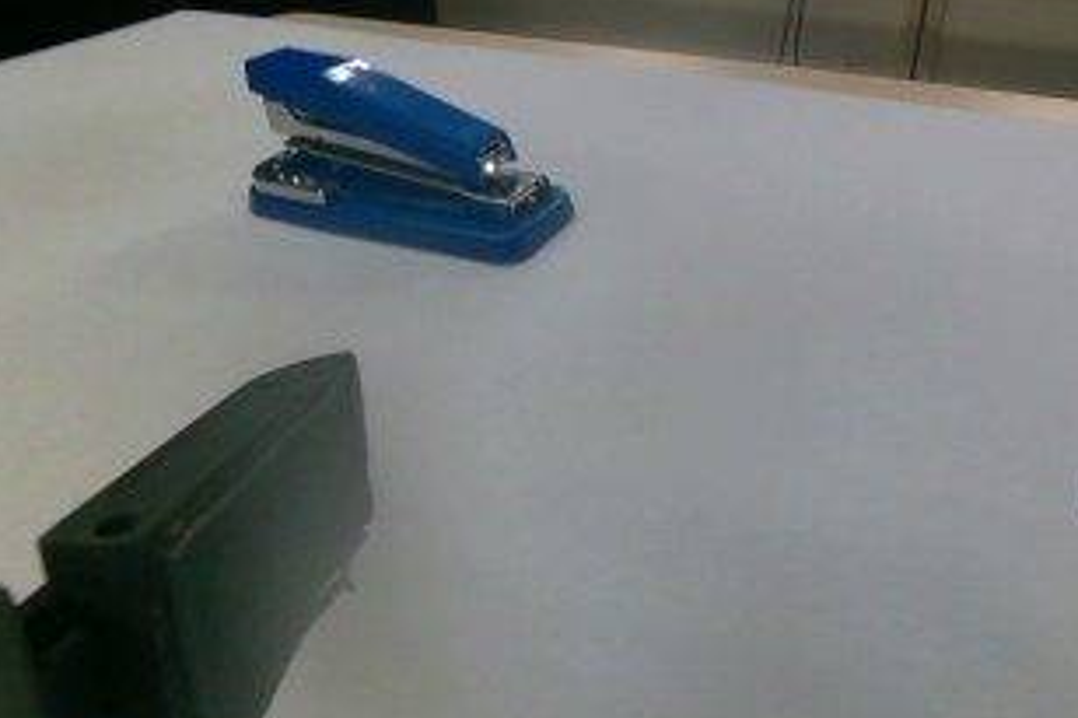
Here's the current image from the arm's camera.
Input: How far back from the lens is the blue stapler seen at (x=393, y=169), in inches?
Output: 11.5 in
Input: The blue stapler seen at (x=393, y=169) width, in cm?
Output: 5.9 cm
